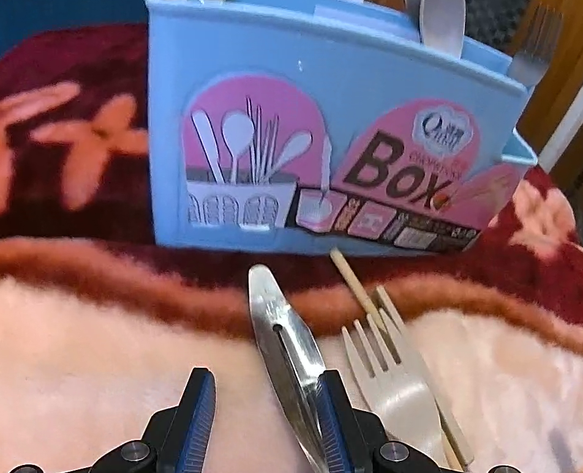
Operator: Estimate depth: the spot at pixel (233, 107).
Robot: It's roughly 119mm from the lens.
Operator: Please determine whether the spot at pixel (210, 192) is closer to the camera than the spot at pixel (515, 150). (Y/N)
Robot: Y
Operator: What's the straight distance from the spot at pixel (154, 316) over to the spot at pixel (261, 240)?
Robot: I'd say 58mm.
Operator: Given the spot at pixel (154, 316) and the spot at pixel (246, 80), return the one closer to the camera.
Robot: The spot at pixel (246, 80), by the look of it.
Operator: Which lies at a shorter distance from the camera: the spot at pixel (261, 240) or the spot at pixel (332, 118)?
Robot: That's the spot at pixel (332, 118).
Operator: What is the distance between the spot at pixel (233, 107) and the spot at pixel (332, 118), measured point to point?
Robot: About 34mm, straight-line.
